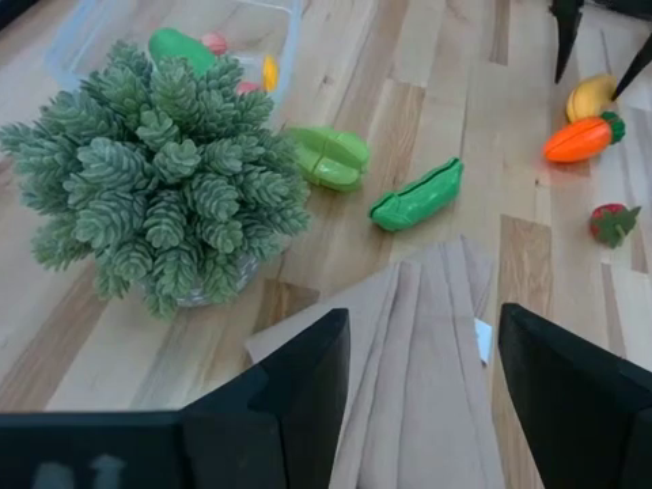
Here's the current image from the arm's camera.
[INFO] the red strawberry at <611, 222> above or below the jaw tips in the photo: above
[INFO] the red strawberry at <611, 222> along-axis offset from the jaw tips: 260 mm
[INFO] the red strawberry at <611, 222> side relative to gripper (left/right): right
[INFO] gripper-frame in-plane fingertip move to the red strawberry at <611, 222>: 183 mm right and 50 mm down
